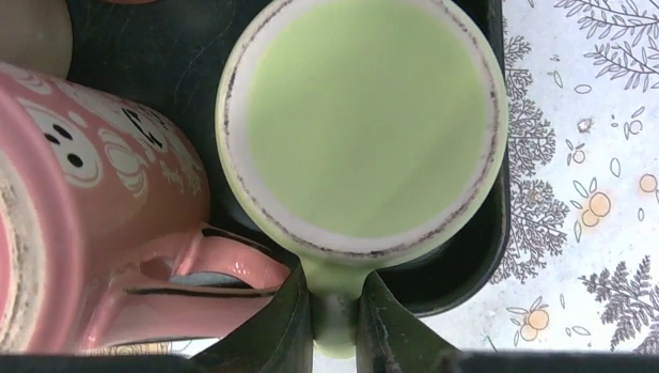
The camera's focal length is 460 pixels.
The scene depth at pixel (x=620, y=192) is 20.8 centimeters.
From the lens, pixel (x=172, y=30) is about 19.9 centimeters away.
From where the picture was taken, pixel (x=596, y=197) is about 20.8 centimeters away.
distance from pixel (x=172, y=30) to pixel (x=44, y=60) is roughly 5.0 centimeters
Measured from the camera, pixel (x=638, y=12) is 20.2 centimeters away.
From the look of it, pixel (x=44, y=60) is 18.1 centimeters from the camera.
